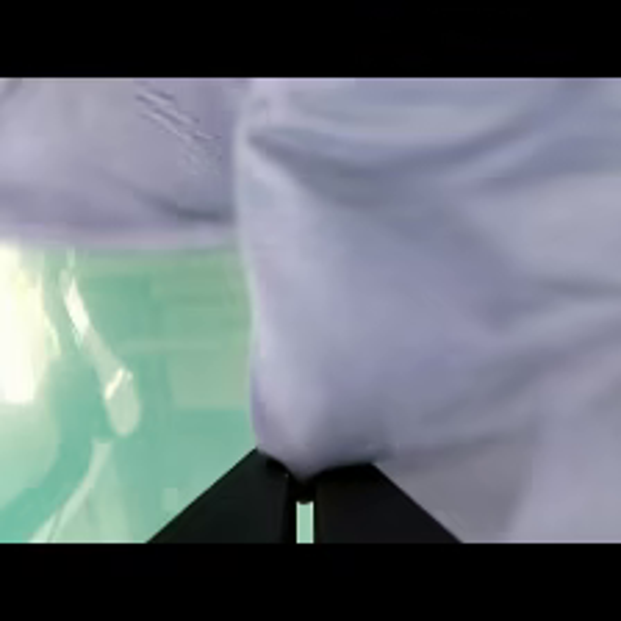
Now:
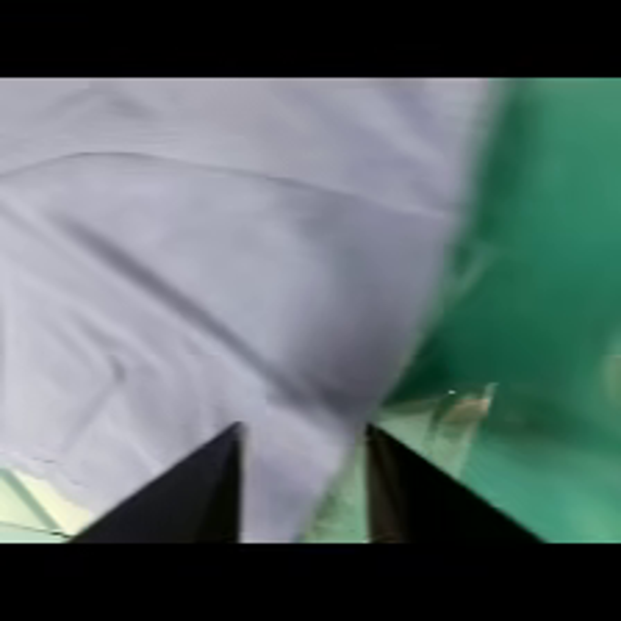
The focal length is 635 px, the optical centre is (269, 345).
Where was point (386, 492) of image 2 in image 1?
on the gripper
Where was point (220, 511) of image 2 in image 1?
on the gripper
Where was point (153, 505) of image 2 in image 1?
on the gripper
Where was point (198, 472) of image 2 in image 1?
on the gripper
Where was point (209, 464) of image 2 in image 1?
on the gripper
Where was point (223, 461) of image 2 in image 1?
on the gripper
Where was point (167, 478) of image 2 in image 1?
on the gripper
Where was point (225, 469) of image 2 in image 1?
on the gripper
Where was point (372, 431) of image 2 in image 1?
on the gripper
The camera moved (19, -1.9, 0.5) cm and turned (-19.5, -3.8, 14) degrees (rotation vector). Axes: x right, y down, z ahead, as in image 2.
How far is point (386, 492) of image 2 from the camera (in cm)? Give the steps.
Match in image 1: it moves with the camera, so can't triangulate
Depth ≈ 13.5 cm
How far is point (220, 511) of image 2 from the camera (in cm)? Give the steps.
Match in image 1: it moves with the camera, so can't triangulate
Depth ≈ 13.7 cm
